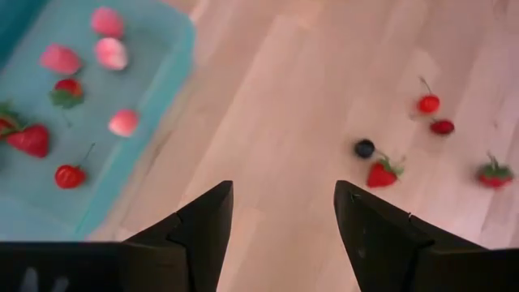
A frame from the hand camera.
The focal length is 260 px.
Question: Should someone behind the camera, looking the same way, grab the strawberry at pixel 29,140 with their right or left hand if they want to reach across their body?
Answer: Right.

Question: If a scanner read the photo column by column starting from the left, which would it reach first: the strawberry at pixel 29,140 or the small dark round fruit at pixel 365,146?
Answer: The strawberry.

